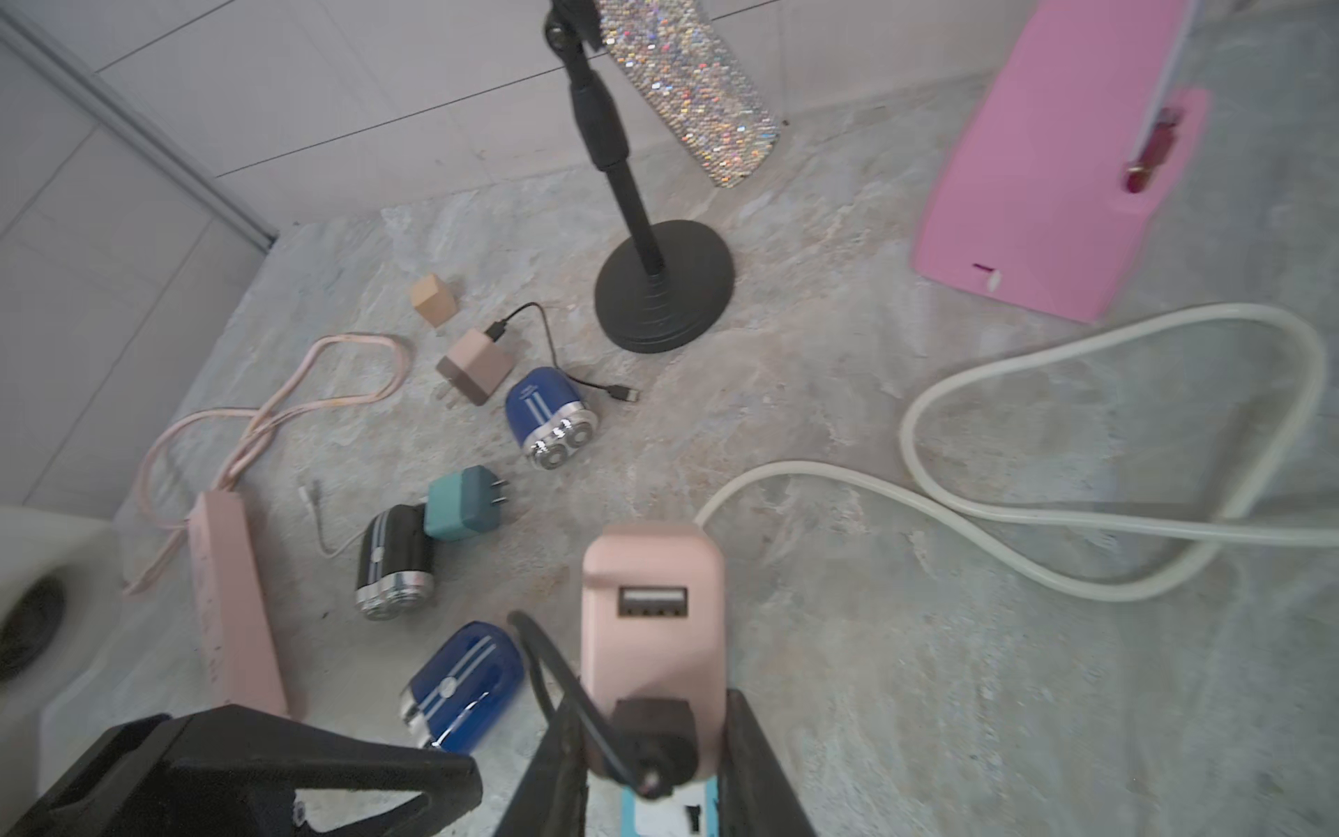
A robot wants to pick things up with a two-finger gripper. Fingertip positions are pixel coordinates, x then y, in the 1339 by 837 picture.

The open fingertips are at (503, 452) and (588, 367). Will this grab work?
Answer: Yes

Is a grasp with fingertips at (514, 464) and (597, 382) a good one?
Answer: Yes

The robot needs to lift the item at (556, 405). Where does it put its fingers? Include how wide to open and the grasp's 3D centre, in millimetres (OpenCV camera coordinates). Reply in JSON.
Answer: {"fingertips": [[517, 456], [596, 389]], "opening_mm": 77, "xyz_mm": [-70, -15, 357]}

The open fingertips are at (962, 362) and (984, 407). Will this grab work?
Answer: Yes

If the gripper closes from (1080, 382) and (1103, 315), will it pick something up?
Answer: No

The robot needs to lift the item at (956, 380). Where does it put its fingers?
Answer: [[988, 342], [1083, 395]]

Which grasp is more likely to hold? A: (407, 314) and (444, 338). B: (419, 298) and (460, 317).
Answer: B

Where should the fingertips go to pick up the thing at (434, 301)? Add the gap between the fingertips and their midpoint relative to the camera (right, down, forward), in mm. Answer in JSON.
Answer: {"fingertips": [[418, 319], [462, 290]], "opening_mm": 52, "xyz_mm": [-206, -127, 464]}

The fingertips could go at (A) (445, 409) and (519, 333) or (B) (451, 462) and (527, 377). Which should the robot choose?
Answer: A

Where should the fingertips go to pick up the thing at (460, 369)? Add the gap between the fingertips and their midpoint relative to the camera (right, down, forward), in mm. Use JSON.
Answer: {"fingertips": [[456, 407], [515, 344]], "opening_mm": 69, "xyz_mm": [-138, -54, 397]}

